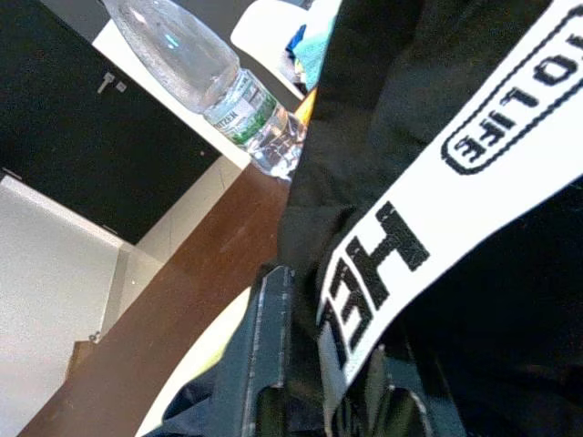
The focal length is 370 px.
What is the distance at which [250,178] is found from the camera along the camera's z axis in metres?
0.567

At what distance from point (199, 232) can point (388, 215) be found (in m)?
0.543

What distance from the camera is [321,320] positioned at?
3.16 inches

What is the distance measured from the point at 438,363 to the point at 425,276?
1.5 centimetres

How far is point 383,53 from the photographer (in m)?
0.117

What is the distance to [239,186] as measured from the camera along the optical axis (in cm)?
58.2

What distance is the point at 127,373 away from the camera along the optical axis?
1.604ft

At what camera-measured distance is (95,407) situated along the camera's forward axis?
498 millimetres

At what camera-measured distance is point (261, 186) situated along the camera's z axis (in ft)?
1.742

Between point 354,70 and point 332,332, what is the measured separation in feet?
0.289

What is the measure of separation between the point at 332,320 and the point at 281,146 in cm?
39.0

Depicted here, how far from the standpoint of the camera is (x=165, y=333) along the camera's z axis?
480 millimetres

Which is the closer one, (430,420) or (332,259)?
(430,420)

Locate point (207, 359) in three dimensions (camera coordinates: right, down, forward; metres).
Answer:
(-0.054, 0.089, 0.235)

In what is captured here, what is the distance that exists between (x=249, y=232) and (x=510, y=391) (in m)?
0.411

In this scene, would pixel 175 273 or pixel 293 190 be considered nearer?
pixel 293 190

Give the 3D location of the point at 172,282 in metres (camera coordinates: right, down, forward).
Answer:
(-0.176, 0.094, 0.548)

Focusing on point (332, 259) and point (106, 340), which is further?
point (106, 340)

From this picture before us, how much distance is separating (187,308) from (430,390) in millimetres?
456

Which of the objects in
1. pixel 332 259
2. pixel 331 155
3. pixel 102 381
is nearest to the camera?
pixel 332 259

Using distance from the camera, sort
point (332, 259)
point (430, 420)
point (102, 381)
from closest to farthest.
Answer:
point (430, 420) → point (332, 259) → point (102, 381)

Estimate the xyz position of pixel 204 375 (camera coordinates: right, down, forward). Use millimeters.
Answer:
(-53, 94, 224)

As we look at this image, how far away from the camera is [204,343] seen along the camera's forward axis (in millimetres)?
244
